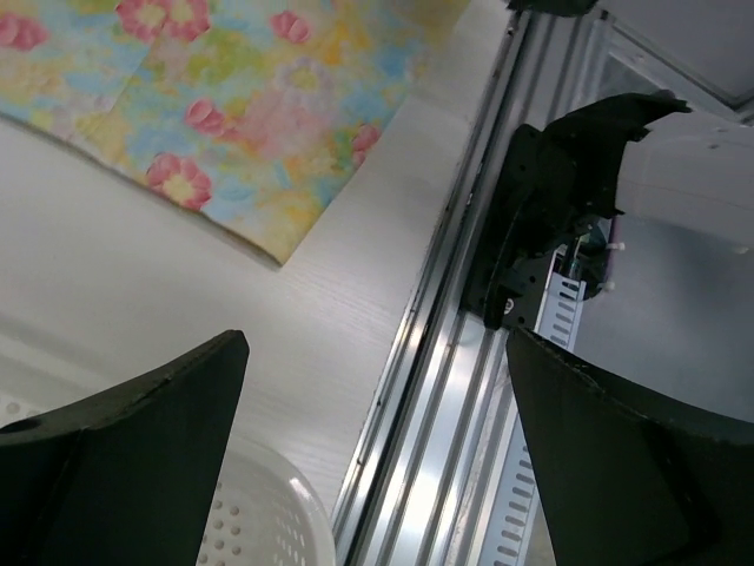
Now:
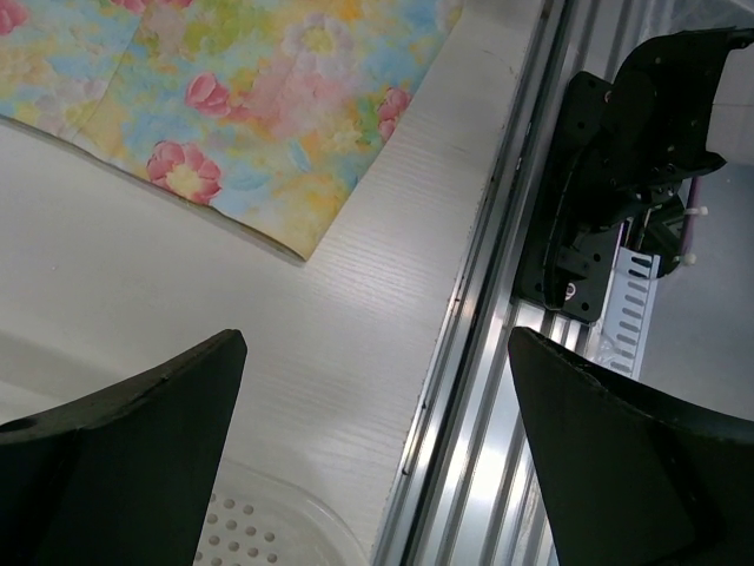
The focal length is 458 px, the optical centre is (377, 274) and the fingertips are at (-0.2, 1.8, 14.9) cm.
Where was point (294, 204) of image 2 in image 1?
[275, 215]
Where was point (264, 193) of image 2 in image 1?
[249, 204]
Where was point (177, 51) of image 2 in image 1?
[179, 78]
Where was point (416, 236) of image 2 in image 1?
[379, 252]
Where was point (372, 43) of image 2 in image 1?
[350, 86]
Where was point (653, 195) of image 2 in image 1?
[576, 227]
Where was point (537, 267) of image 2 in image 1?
[482, 284]
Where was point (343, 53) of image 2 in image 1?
[324, 92]
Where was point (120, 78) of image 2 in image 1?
[127, 96]
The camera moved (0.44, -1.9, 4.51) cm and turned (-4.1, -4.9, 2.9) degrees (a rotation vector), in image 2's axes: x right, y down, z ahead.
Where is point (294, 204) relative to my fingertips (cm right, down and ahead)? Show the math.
In image 1: (275, 215)
Lens distortion: small
Without the rotation = (275, 215) rotated by (4.1, 4.9, -2.9) degrees = (311, 187)
Disparity in x = 311 - 294 = 17 px
Pixels from centre = 311 - 377 = -66 px
Depth = (focal length * move right - pixels from centre * move ahead) / disparity = (458 * 0.44 - (-66) * 4.51) / 17 = (201.52 - (-297.66)) / 17 = 499.18 / 17 = 29.4 cm
Right of the camera = (x - centre x) * depth / focal length = (294 - 377) * 29.4 / 458 = -5.3 cm
Down from the camera = (y - centre y) * depth / focal length = (204 - 274) * 29.4 / 458 = -4.5 cm
Offset = (right, down, depth) - fingertips = (-5.3, -4.5, 29.4) - (-0.2, 1.8, 14.9) = (-5.1, -6.3, 14.5) cm
Would closing now pinch that exact spot? no
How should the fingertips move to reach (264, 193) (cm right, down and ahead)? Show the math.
In image 1: (249, 204)
Lens distortion: small
Without the rotation = (249, 204) rotated by (4.1, 4.9, -2.9) degrees = (285, 177)
Disparity in x = 285 - 264 = 21 px
Pixels from centre = 285 - 377 = -92 px
Depth = (focal length * move right - pixels from centre * move ahead) / disparity = (458 * 0.44 - (-92) * 4.51) / 21 = (201.52 - (-414.92)) / 21 = 616.44 / 21 = 29.4 cm
Right of the camera = (x - centre x) * depth / focal length = (264 - 377) * 29.4 / 458 = -7.3 cm
Down from the camera = (y - centre y) * depth / focal length = (193 - 274) * 29.4 / 458 = -5.2 cm
Offset = (right, down, depth) - fingertips = (-7.3, -5.2, 29.4) - (-0.2, 1.8, 14.9) = (-7.1, -7.0, 14.5) cm
Would closing now pinch that exact spot? no
